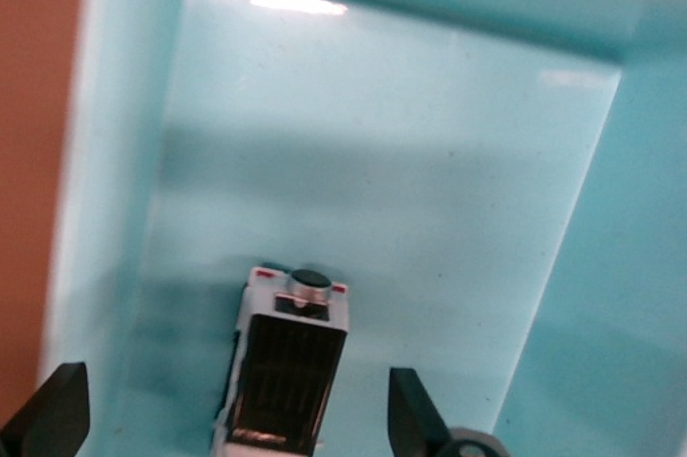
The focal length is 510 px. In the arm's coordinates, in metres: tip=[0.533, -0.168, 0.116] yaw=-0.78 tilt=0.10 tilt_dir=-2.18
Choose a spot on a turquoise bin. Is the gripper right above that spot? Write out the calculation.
Turquoise bin: pixel (427, 105)
Going straight down, the gripper lands at: (250, 268)
Error right in the image ≈ 0.087 m
Error up in the image ≈ 0.082 m
Image right, in the arm's axes = (cos(yaw), sin(yaw)) = (cos(-0.78), sin(-0.78)) = (0.711, -0.703)
Image up, in the arm's axes = (-sin(yaw), cos(yaw)) = (0.703, 0.711)
Move = error right × image right + error up × image up = 0.087 × (0.711, -0.703) + 0.082 × (0.703, 0.711) = (0.120, -0.003) m
New position = tip + move = (0.533, -0.168) + (0.120, -0.003) = (0.653, -0.171) m
Distance to move = √(0.120² + (-0.003)²) = 0.120 m
Lined up (within 0.02 m)? 0.120 ≥ 0.02, so no
